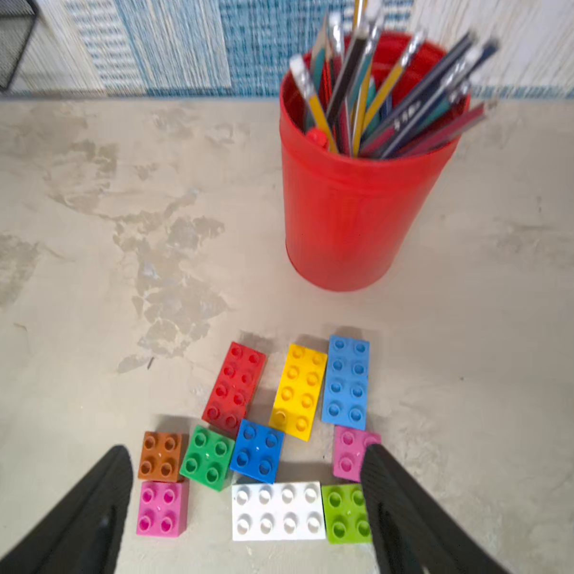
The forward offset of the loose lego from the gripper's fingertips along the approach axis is 0.137 m.
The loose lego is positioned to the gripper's right.
